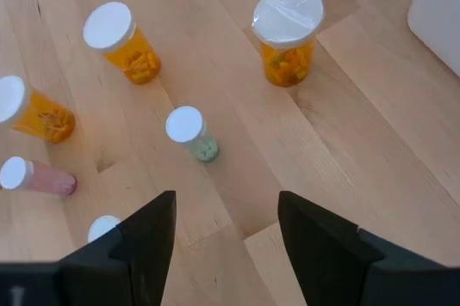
(1) which direction does the round white cap @ 7,98 need to be dragged to reach the bottle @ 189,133, right or left?
Solution: right
(2) Looking at this image, is the bottle narrow enough for a gripper whose fingers open to 0.0097 m?
Solution: no
